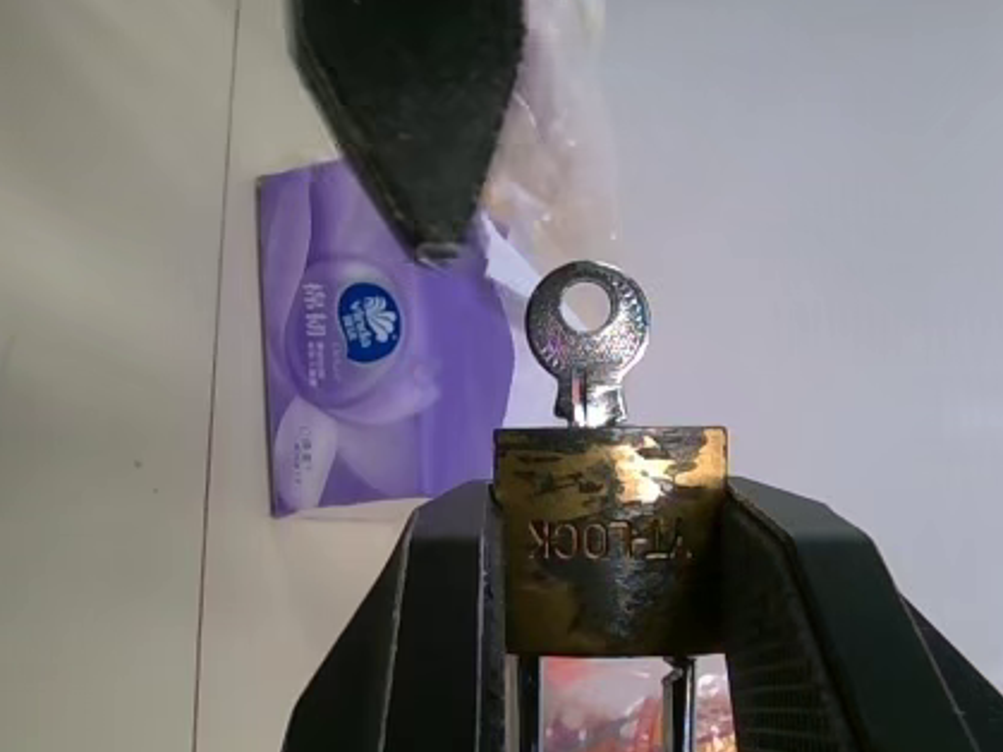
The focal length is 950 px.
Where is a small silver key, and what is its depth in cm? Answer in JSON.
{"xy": [590, 336], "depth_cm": 10.0}
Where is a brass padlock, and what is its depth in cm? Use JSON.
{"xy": [614, 535], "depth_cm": 9.5}
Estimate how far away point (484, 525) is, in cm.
8.5
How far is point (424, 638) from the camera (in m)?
0.070
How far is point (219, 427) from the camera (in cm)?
31.0
